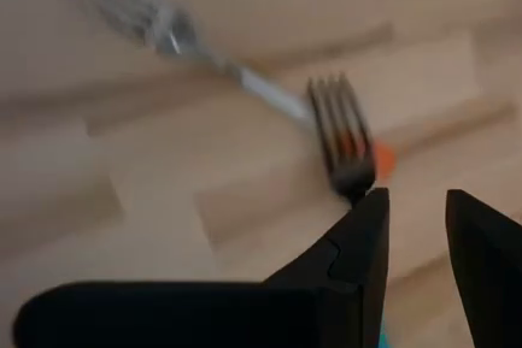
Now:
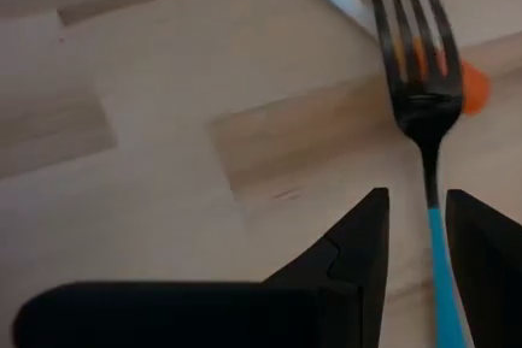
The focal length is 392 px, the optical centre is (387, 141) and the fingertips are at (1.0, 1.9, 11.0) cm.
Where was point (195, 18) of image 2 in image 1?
[185, 124]
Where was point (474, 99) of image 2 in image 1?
[384, 169]
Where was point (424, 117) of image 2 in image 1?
[352, 181]
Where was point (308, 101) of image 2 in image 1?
[266, 177]
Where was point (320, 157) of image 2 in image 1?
[276, 215]
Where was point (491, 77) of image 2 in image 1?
[395, 152]
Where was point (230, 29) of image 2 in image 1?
[210, 130]
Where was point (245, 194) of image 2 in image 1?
[222, 246]
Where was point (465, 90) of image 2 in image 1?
[378, 162]
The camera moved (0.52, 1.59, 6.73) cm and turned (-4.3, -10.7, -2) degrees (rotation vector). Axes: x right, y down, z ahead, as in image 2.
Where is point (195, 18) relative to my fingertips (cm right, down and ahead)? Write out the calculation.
In image 1: (185, 124)
Lens distortion: small
Without the rotation = (185, 124) rotated by (4.3, 10.7, 2) degrees = (271, 91)
Shift in x = 271 - 195 = 76 px
Pixels from centre = 271 - 387 = -116 px
Depth = (focal length * move right - pixels from centre * move ahead) / shift = (392 * 0.52 - (-116) * 6.73) / 76 = (203.84 - (-780.68)) / 76 = 984.52 / 76 = 13.0 cm
Right of the camera = (x - centre x) * depth / focal length = (195 - 387) * 13.0 / 392 = -6.4 cm
Down from the camera = (y - centre y) * depth / focal length = (18 - 141) * 13.0 / 392 = -4.1 cm
Offset = (right, down, depth) - fingertips = (-6.4, -4.1, 13.0) - (1.0, 1.9, 11.0) = (-7.4, -6.0, 2.0) cm
Would the fingertips close on that exact spot? no
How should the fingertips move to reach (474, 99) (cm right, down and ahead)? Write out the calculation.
In image 1: (384, 169)
Lens distortion: small
Without the rotation = (384, 169) rotated by (4.3, 10.7, 2) degrees = (457, 141)
Shift in y = 141 - 99 = 42 px
Pixels from centre = 141 - 141 = 0 px
Depth = (focal length * move down - pixels from centre * move ahead) / shift = (392 * 1.59 - 0 * 6.73) / 42 = (623.28 - 0) / 42 = 623.28 / 42 = 14.8 cm
Right of the camera = (x - centre x) * depth / focal length = (474 - 387) * 14.8 / 392 = 3.3 cm
Down from the camera = (y - centre y) * depth / focal length = (99 - 141) * 14.8 / 392 = -1.6 cm
Offset = (right, down, depth) - fingertips = (3.3, -1.6, 14.8) - (1.0, 1.9, 11.0) = (2.3, -3.5, 3.8) cm
Would the fingertips close on that exact spot? no
